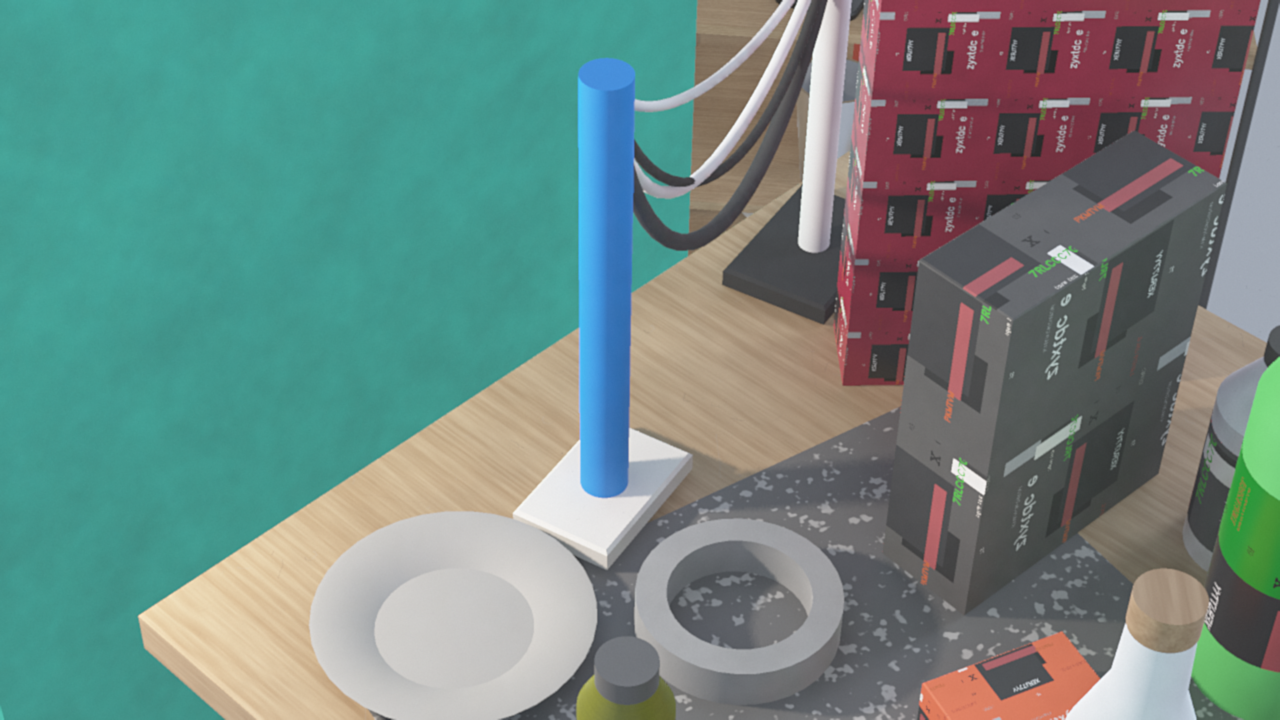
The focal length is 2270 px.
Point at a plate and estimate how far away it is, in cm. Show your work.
Pixel: (453, 618)
Edge pixels: (310, 615), (596, 615)
Span in the image = 596 − 310 = 286 px
Actual span ≈ 14.8 cm
Depth = focal length × actual span ÷ span in the image = 2270 × 14.8 ÷ 286 = 117.5 cm
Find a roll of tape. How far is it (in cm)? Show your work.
Pixel: (740, 666)
Edge pixels: (635, 611), (842, 611)
Span in the image = 842 − 635 = 207 px
Actual span ≈ 10.7 cm
Depth = focal length × actual span ÷ span in the image = 2270 × 10.7 ÷ 207 = 117.3 cm
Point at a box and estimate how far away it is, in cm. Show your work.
Pixel: (1046, 366)
Edge pixels: (983, 601), (1088, 158)
Span in the image = √((1088 − 983)² + (601 − 158)²) = 455 px
Actual span ≈ 24.0 cm
Depth = focal length × actual span ÷ span in the image = 2270 × 24.0 ÷ 455 = 119.7 cm
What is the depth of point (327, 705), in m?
1.146
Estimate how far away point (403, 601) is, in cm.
119.3
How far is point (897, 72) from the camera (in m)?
1.182
